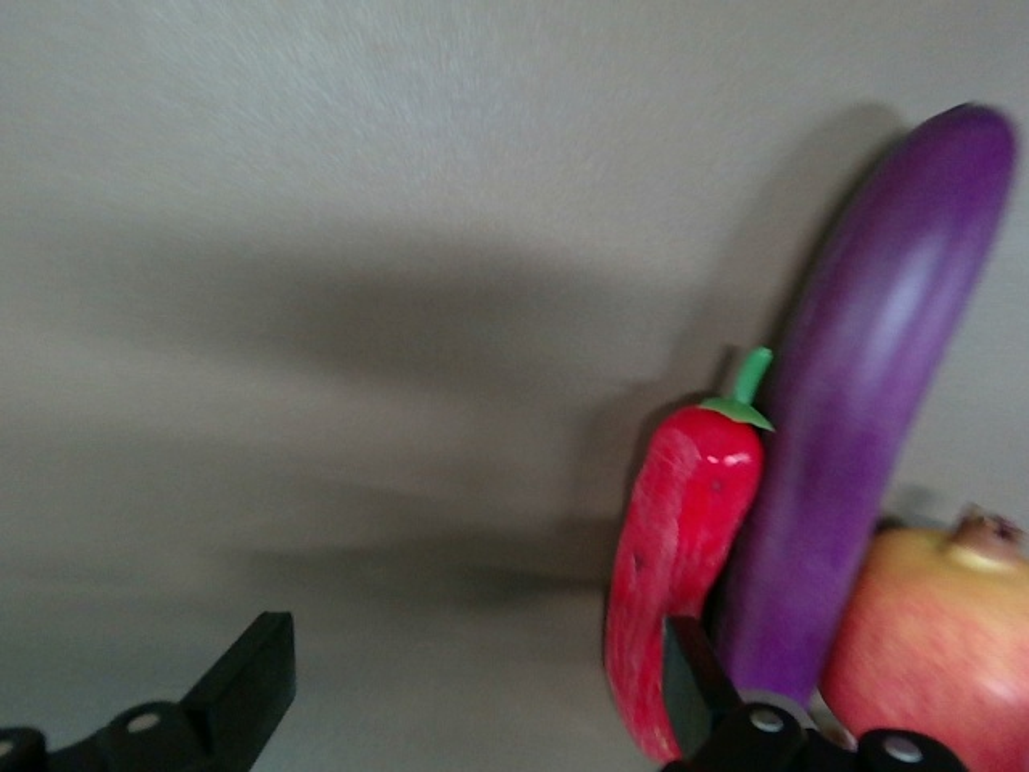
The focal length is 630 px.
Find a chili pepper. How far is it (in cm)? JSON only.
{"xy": [695, 486], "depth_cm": 17.3}
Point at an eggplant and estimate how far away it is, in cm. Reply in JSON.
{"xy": [897, 266], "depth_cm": 15.7}
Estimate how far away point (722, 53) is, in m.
0.167
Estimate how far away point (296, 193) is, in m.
0.158
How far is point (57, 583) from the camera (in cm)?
17.8
